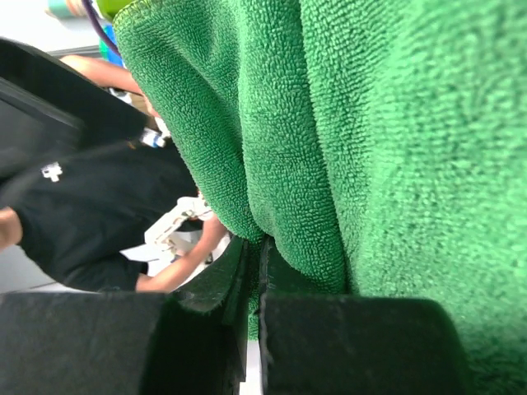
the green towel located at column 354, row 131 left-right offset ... Right 2.5 cm.
